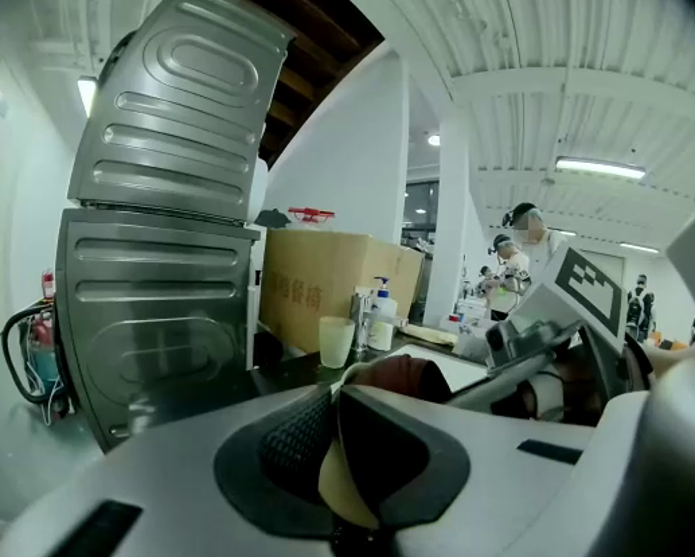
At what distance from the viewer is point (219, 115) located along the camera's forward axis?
42.0 cm

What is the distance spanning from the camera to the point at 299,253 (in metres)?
0.746

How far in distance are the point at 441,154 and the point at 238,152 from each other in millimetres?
2022

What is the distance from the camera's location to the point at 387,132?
1192 millimetres

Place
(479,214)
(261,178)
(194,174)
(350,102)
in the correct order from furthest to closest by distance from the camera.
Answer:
1. (479,214)
2. (350,102)
3. (261,178)
4. (194,174)

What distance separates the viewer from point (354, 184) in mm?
1336

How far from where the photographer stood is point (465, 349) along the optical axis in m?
0.635

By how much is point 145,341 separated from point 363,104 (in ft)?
6.179

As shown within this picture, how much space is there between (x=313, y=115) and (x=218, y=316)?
2.003 m

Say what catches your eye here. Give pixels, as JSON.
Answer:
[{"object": "bowl", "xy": [348, 487]}]

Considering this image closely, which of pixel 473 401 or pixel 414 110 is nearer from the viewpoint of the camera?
pixel 473 401

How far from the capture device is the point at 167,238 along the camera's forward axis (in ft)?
1.266

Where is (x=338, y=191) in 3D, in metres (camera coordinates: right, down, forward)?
(-0.063, -0.630, 1.417)

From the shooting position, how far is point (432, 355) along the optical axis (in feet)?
1.885

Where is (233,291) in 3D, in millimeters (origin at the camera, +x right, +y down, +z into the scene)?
(-337, 35, 545)

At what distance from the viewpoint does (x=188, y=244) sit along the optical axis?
1.411 feet

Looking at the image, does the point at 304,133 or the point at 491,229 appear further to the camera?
the point at 491,229

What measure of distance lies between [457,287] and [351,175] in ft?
4.358
